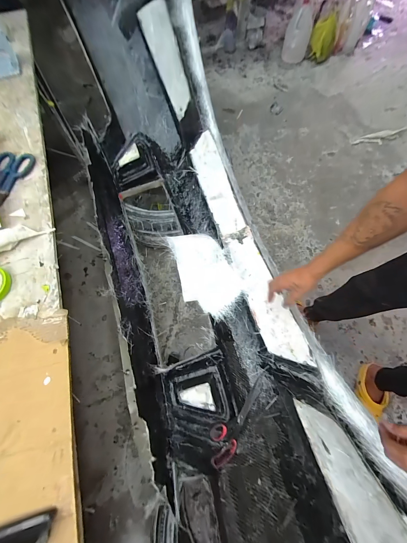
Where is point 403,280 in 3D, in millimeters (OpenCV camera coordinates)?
(439, 20, 501)

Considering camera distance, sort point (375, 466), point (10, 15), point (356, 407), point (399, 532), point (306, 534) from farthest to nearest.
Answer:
point (10, 15) > point (356, 407) > point (375, 466) > point (306, 534) > point (399, 532)

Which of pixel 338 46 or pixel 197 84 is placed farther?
pixel 338 46

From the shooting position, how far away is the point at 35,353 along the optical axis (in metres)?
0.443

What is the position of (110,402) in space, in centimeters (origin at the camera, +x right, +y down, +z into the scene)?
(-36.3, 51.2, 89.6)

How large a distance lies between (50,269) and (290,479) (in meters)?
0.703

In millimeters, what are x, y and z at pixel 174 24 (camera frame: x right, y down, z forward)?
(-105, -904, 840)

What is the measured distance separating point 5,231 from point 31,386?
0.352m

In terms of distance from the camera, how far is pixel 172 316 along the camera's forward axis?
1.010m

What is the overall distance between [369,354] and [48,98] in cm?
162.0

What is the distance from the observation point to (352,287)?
69.1 cm

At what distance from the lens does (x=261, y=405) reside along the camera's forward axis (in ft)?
2.086

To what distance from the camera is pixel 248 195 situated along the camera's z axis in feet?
4.167

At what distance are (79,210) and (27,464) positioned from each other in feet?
3.704

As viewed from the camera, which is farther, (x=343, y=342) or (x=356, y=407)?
(x=343, y=342)

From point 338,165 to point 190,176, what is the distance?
987 millimetres

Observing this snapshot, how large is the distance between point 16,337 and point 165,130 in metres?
0.893

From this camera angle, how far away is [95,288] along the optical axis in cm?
104.9

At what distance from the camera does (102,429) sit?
2.817 feet

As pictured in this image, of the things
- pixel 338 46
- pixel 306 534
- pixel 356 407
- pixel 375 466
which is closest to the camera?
pixel 306 534

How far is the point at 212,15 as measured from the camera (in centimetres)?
193.2

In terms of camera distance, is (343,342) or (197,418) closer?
(197,418)

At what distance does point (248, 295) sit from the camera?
2.366ft
